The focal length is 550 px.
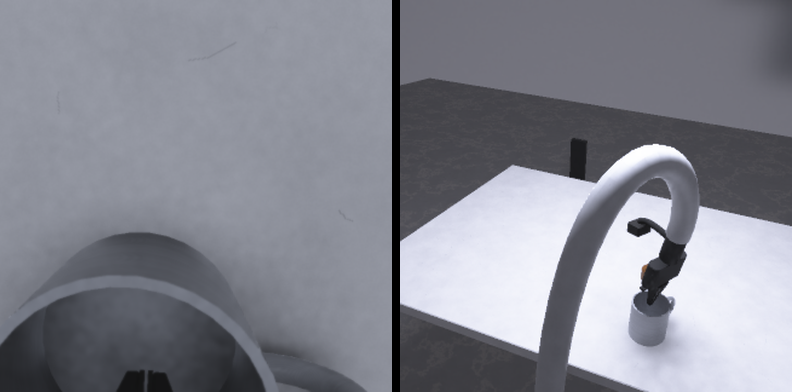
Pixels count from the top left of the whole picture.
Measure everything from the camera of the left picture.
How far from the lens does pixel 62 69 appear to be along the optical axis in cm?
21.5

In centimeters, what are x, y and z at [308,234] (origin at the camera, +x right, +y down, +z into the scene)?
(4.4, 1.5, 22.4)

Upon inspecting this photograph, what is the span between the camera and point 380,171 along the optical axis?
0.224m

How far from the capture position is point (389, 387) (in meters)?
0.230

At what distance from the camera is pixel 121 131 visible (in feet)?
0.715

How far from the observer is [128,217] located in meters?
0.220

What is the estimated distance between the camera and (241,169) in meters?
0.221

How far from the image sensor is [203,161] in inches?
8.68

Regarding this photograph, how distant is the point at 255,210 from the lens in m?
0.223

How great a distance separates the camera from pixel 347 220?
22.5 cm

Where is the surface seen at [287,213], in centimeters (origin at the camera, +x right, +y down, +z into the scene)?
(3.6, 0.7, 22.3)

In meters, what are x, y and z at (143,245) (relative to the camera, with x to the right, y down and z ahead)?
(-0.018, 0.017, 0.187)
